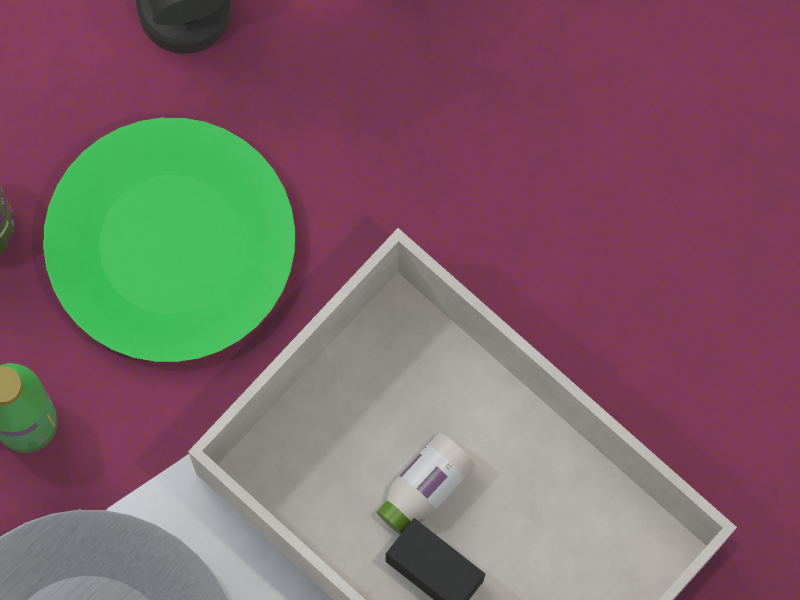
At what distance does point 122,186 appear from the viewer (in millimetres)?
2681

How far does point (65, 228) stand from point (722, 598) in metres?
0.66

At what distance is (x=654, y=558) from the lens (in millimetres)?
2613

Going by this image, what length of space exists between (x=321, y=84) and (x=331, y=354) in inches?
9.79

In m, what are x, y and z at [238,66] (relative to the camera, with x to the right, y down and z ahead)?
(-0.145, -0.210, 2.712)

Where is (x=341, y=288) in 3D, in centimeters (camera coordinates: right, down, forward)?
(-4.9, -1.0, 254.3)

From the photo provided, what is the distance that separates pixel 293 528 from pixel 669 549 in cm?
32.7

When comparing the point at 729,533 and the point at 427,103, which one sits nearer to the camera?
the point at 729,533

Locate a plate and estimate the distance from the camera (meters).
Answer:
[169,239], 2.672 meters

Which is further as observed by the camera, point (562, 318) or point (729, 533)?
point (562, 318)

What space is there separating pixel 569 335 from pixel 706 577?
0.800ft

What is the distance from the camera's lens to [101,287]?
2.66 metres

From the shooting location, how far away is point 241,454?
8.629ft

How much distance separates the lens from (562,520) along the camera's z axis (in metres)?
2.62

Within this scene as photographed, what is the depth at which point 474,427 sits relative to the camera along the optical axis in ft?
8.65

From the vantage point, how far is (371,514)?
103.14 inches

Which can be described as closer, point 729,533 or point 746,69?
point 729,533

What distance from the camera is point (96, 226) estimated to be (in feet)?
8.77
